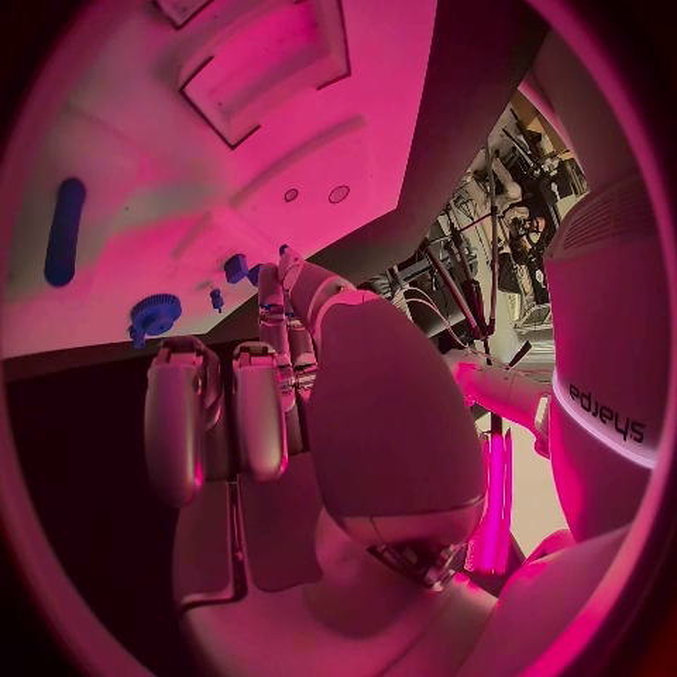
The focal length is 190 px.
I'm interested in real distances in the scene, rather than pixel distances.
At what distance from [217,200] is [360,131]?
0.11 m

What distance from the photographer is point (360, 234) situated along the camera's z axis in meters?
0.30

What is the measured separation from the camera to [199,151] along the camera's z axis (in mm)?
73

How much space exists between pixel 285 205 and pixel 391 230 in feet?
0.83

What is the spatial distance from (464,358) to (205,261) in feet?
1.77

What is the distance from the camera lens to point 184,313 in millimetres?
220

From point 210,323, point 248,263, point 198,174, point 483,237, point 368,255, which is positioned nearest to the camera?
point 198,174

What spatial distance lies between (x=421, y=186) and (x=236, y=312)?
0.36m

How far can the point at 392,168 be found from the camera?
0.17 m

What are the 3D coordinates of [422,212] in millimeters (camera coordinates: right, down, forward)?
(167, -190, 307)

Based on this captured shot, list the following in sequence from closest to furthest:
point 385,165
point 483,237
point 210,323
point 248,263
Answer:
1. point 385,165
2. point 248,263
3. point 210,323
4. point 483,237

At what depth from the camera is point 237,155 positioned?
90mm

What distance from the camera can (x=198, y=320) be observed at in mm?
269

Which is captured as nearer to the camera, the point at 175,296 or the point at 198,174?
the point at 198,174

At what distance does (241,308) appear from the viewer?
0.34 m

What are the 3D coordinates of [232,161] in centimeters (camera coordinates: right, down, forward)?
(-6.5, -9.0, 9.1)

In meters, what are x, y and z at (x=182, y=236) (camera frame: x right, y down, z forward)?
(-0.122, -0.066, 0.117)

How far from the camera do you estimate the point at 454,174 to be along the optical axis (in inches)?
8.34

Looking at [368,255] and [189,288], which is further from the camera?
[368,255]

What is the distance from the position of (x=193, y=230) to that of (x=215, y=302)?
0.09m

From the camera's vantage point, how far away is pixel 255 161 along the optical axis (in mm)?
101

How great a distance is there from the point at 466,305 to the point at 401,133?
2.018ft

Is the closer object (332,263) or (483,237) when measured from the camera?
(332,263)
